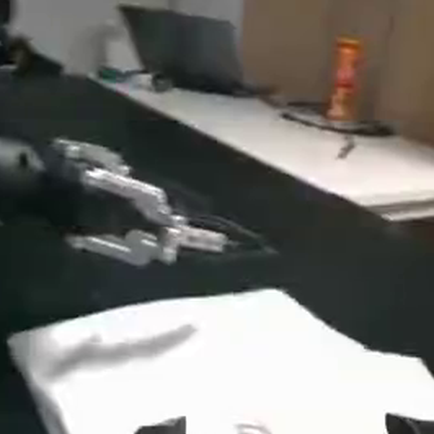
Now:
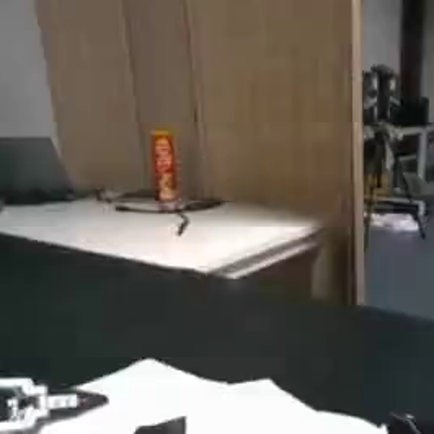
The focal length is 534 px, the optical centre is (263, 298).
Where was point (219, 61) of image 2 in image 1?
out of view
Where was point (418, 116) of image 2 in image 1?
out of view
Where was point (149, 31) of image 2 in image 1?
out of view
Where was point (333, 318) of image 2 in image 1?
out of view
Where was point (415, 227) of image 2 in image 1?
out of view
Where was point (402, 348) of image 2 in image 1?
out of view
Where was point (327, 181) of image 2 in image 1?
out of view
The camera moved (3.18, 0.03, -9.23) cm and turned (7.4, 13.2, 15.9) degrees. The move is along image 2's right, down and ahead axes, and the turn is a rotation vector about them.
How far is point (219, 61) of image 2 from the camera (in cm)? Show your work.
Match in image 1: out of view, so can't triangulate
Depth by eye ~ 164.3 cm
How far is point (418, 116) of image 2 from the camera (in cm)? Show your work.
Match in image 1: out of view, so can't triangulate
Depth by eye ~ 621.2 cm
